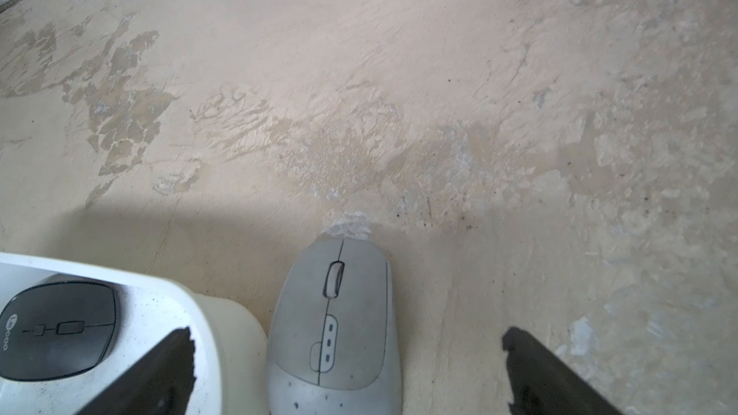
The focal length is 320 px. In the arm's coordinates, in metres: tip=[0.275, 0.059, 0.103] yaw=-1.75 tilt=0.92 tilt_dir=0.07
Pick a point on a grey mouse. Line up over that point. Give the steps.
Grey mouse: at (334, 330)
Spot straight below the gripper: (392, 341)
Offset right in the picture: about -0.026 m
Offset up in the picture: about 0.003 m
Picture right, in the arm's axes = (cos(yaw), sin(yaw)) = (cos(-1.75), sin(-1.75)) = (-0.178, -0.984)
Picture up, in the arm's axes = (-sin(yaw), cos(yaw)) = (0.984, -0.178)
Move = offset right * picture right + offset up * picture up = -0.026 * (-0.178, -0.984) + 0.003 * (0.984, -0.178) = (0.008, 0.025) m
New position = tip + move = (0.275, 0.059) + (0.008, 0.025) = (0.283, 0.084) m
Distance to move = sqrt(0.008^2 + 0.025^2) = 0.026 m
Already lined up (within 0.02 m)? 0.026 >= 0.02, so no
